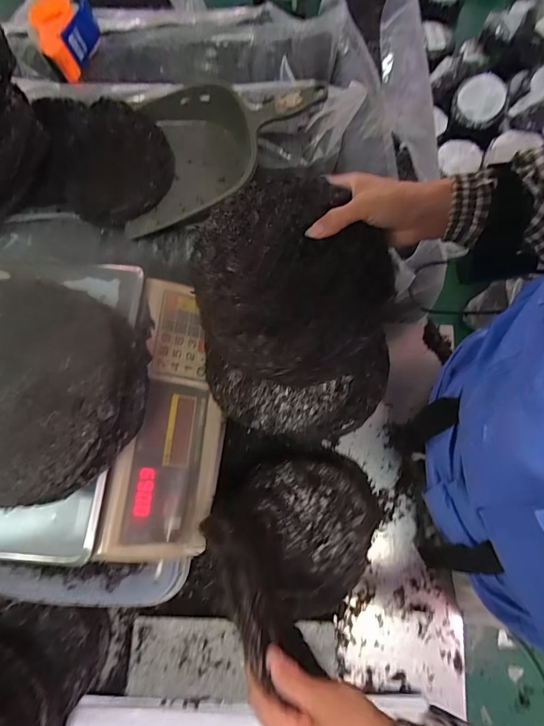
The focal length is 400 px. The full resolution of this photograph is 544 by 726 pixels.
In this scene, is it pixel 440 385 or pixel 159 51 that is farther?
pixel 159 51

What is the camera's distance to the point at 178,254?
0.623 m

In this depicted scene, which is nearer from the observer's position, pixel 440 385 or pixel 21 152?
pixel 440 385

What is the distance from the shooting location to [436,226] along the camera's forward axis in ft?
1.239

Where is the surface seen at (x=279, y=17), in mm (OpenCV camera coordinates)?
(14, -623, 707)

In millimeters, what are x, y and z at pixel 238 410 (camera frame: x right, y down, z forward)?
(-39, 57, 482)

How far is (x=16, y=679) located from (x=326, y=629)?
39.8 cm

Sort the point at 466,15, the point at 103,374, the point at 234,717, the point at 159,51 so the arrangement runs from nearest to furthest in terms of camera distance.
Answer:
the point at 103,374, the point at 234,717, the point at 159,51, the point at 466,15

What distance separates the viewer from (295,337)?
39.2 cm

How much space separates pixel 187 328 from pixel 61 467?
9.06 inches

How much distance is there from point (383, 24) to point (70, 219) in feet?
2.223

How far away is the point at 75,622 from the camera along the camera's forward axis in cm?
57.0

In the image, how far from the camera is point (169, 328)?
50.6cm

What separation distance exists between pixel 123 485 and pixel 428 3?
2.165 metres

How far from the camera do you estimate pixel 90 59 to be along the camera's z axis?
764 mm

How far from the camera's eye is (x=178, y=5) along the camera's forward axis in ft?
5.981

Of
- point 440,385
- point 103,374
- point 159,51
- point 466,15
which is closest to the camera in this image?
point 103,374

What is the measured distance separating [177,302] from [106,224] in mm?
221

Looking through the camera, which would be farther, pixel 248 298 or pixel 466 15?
pixel 466 15

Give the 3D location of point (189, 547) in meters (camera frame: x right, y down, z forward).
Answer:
(-0.093, 0.212, 0.465)

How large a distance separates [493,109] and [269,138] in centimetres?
125.6

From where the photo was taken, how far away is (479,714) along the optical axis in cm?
102.9

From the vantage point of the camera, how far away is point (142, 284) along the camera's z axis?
494 mm
